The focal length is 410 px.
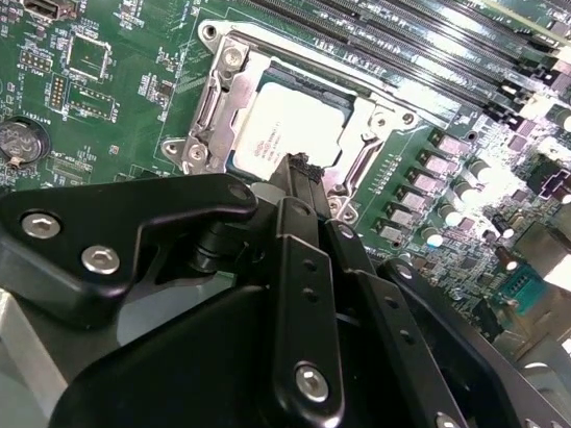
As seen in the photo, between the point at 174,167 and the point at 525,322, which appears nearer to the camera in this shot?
the point at 174,167

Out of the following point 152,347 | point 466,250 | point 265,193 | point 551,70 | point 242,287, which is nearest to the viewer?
point 152,347

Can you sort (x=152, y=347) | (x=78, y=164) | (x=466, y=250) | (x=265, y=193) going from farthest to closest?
(x=466, y=250)
(x=78, y=164)
(x=265, y=193)
(x=152, y=347)

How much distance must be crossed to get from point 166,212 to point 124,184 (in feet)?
0.039

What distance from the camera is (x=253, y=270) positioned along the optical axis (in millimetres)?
111

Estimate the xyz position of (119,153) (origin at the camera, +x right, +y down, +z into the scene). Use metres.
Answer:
(-0.080, -0.029, 0.193)

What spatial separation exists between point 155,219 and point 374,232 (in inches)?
5.93

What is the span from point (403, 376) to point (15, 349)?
2.76 inches

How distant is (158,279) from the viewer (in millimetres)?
102

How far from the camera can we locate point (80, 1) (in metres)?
0.159

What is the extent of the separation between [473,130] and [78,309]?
7.14 inches

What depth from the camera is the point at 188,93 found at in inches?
7.05

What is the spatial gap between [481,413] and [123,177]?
0.572 feet

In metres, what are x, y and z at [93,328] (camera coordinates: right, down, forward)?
(-0.034, 0.021, 0.072)

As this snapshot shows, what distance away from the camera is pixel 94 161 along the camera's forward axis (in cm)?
19.5

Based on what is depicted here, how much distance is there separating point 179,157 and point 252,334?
0.133 m

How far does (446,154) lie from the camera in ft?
0.638

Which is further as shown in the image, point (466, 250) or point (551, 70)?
point (466, 250)

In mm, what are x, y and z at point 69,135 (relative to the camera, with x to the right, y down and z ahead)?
(-102, -37, 188)

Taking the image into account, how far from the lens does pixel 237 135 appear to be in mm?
183

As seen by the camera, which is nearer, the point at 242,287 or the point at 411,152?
the point at 242,287

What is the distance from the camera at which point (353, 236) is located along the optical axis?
0.422 feet

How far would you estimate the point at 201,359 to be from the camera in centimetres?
6.9
